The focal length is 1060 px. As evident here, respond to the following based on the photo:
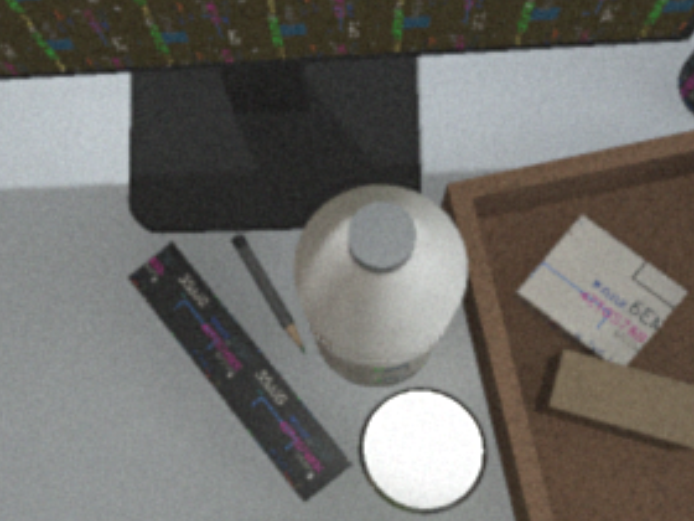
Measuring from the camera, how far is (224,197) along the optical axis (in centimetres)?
79.4

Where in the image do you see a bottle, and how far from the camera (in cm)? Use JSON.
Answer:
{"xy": [380, 281], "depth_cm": 50.2}

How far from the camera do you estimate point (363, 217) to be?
48.0 centimetres

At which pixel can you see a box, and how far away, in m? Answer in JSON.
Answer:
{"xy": [598, 293], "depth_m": 0.756}

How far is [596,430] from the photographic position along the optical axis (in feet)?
2.512

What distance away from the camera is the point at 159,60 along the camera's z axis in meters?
0.669

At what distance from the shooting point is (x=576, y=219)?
794 millimetres

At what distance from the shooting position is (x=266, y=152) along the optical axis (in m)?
0.800

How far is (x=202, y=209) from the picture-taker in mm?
792

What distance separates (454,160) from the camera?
0.807 m
